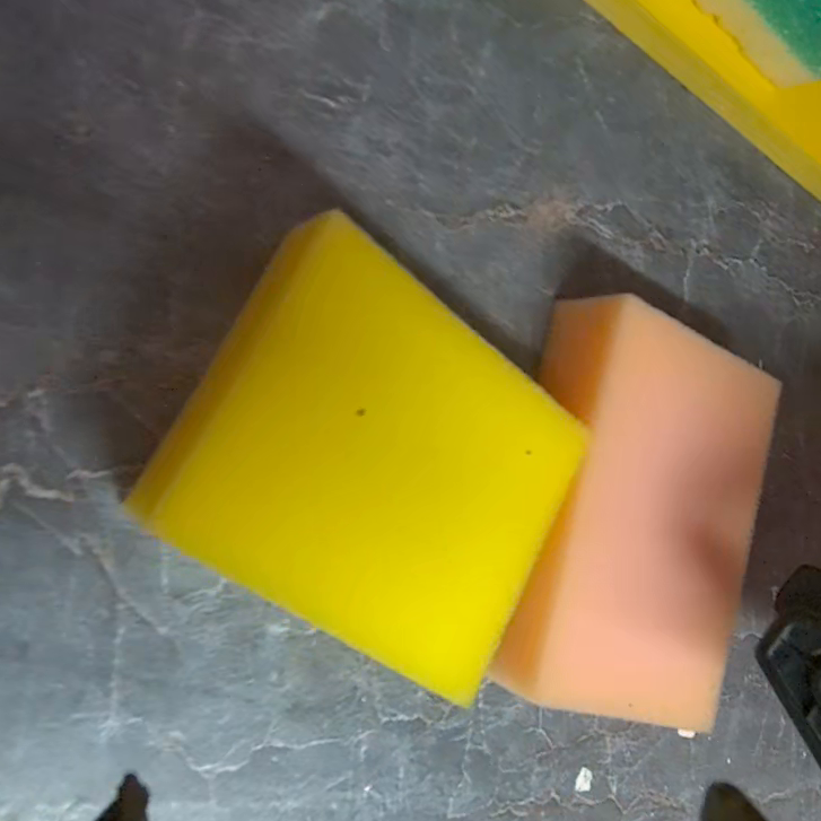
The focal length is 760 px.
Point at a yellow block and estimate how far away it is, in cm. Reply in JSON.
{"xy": [361, 470], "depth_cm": 15.9}
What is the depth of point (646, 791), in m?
0.25
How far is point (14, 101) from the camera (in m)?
0.15
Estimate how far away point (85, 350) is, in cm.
15.8
